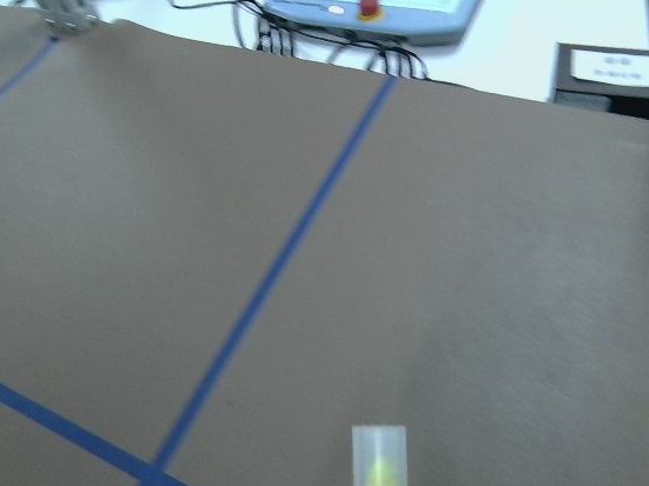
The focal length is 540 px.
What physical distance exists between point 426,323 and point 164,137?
343 mm

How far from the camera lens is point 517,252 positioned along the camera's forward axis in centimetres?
39.7

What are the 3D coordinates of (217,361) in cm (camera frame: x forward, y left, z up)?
(38.1, 7.5, -8.3)

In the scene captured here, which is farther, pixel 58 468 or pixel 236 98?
pixel 236 98

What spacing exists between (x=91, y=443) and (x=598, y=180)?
1.372ft

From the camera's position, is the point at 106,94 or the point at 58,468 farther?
the point at 106,94

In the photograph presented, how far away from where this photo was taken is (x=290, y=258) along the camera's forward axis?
430mm

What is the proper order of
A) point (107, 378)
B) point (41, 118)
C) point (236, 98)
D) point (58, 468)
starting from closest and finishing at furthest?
point (58, 468), point (107, 378), point (236, 98), point (41, 118)

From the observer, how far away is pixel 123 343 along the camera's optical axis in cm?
40.5

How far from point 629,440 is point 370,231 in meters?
0.225

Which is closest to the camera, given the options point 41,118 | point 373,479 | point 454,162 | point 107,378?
point 373,479

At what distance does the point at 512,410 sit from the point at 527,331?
57 mm

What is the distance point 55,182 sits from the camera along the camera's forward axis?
0.542 meters

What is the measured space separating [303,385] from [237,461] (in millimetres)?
62

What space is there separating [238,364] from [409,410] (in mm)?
121

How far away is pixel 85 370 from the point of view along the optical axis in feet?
1.296

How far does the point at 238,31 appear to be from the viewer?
2.707ft

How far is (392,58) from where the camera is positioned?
705 millimetres

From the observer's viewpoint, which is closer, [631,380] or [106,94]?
[631,380]

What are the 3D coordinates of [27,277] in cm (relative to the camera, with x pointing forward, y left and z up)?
(46.5, 25.1, -2.9)

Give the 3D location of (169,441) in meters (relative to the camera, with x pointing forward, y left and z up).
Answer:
(0.349, 0.099, -0.127)

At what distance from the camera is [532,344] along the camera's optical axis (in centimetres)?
34.9

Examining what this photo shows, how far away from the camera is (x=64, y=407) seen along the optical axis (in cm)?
37.8
